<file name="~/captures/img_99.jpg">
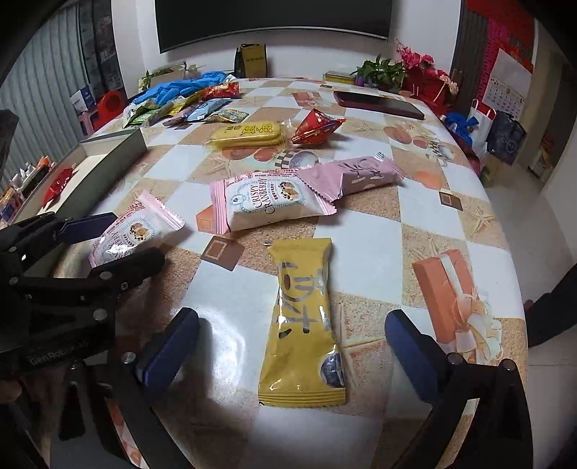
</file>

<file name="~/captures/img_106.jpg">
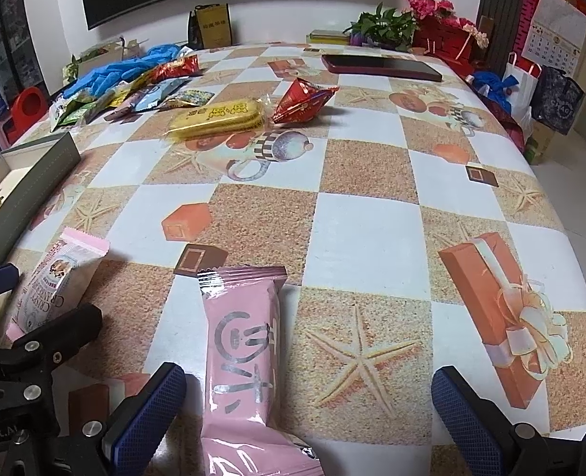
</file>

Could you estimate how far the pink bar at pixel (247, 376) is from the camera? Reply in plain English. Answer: Roughly 8.9 centimeters from the viewpoint.
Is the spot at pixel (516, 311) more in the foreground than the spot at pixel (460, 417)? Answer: no
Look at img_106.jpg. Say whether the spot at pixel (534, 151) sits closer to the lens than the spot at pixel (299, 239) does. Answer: no
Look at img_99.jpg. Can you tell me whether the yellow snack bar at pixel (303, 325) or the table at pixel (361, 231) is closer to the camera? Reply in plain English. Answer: The closer one is the yellow snack bar.
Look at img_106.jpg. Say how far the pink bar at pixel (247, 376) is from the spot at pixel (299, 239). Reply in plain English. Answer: I'd say 7.9 centimeters.
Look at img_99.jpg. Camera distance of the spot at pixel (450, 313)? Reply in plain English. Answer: About 10.9 centimeters from the camera.
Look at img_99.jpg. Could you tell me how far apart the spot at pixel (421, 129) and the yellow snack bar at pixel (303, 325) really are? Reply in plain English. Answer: The distance is about 33.7 centimeters.
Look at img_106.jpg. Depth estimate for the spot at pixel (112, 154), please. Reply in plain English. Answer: It's roughly 22.8 centimeters from the lens.
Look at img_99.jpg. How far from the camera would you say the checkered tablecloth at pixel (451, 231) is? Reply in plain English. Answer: 14.7 centimeters from the camera.
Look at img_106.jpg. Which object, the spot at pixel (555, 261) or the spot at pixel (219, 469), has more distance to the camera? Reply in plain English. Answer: The spot at pixel (555, 261) is more distant.
